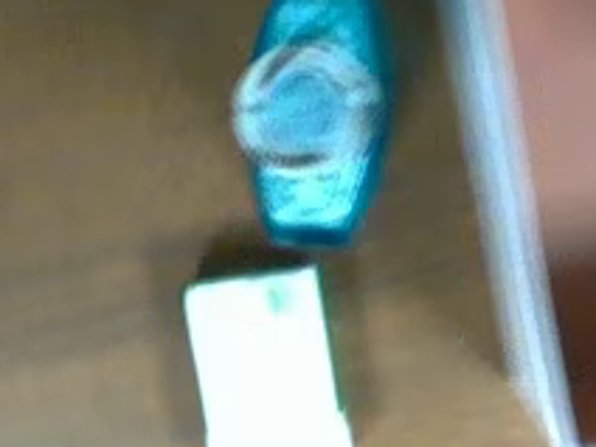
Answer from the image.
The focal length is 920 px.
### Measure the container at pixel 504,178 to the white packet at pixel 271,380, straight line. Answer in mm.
134 mm

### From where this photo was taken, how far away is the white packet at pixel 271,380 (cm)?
37.1 cm

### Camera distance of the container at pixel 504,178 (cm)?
29.4 cm

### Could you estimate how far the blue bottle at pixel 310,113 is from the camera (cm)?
21.3 cm

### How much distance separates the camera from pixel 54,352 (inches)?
15.9 in

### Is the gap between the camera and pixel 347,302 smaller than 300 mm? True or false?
false

